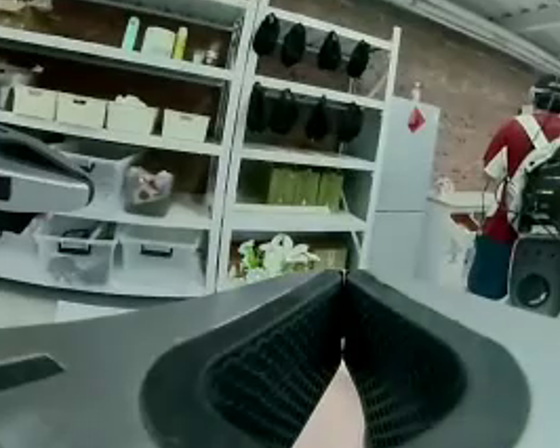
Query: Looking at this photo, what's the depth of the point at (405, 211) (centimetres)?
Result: Close to 232.1 cm.
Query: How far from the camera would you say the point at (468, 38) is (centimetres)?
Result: Estimated at 273.4 cm.
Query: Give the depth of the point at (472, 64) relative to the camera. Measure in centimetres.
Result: 284.4 cm.
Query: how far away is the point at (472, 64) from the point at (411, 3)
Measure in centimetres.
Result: Estimated: 125.8 cm.
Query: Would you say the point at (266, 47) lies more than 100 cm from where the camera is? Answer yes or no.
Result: yes
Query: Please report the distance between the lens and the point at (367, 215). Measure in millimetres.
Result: The camera is 2184 mm from the point at (367, 215).
